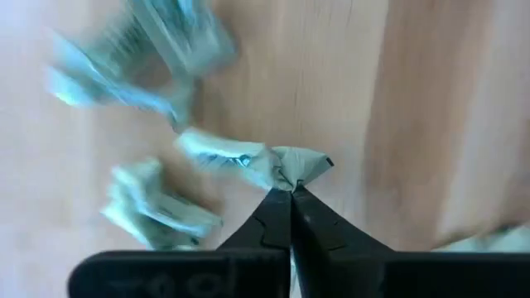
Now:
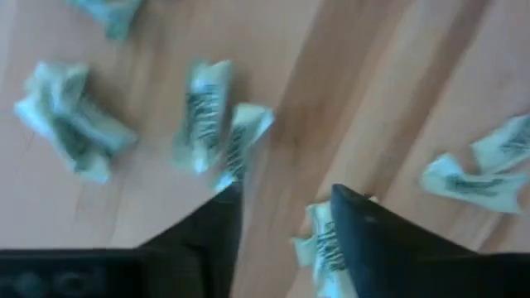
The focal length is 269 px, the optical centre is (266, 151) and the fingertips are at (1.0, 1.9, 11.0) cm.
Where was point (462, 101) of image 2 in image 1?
out of view
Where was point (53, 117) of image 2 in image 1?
[139, 217]
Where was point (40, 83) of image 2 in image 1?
[121, 188]
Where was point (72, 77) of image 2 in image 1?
[147, 175]
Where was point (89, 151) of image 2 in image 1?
[176, 244]
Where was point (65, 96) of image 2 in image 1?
[145, 196]
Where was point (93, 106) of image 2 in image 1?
[171, 197]
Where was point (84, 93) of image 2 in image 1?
[162, 189]
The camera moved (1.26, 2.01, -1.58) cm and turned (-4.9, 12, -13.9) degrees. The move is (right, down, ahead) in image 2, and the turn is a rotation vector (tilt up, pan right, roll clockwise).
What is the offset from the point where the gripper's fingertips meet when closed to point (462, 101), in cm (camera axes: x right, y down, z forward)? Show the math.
In image 1: out of view, so can't triangulate
Estimated depth ≈ 16.1 cm
Right of the camera ≈ 11.9 cm
Down from the camera ≈ -3.0 cm
From the fingertips = (right, down, depth) - fingertips = (11.9, -3.0, 16.1) - (1.0, 1.9, 11.0) = (10.9, -4.9, 5.1) cm
Between the fingers? no
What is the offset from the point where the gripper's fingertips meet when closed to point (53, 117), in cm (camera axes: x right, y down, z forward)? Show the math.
In image 1: (139, 217)
Lens distortion: small
Without the rotation = (139, 217) rotated by (4.9, -12, 13.9) degrees = (53, 157)
Parallax in y = 157 - 117 = 40 px
Pixels from centre = 157 - 151 = 6 px
Depth = (focal length * move down - pixels from centre * move ahead) / parallax = (269 * 2.01 - 6 * (-1.58)) / 40 = (540.69 - (-9.48)) / 40 = 550.17 / 40 = 13.8 cm
Right of the camera ≈ -11.1 cm
Down from the camera ≈ -1.8 cm
From the fingertips = (right, down, depth) - fingertips = (-11.1, -1.8, 13.8) - (1.0, 1.9, 11.0) = (-12.1, -3.7, 2.8) cm
Between the fingers? no
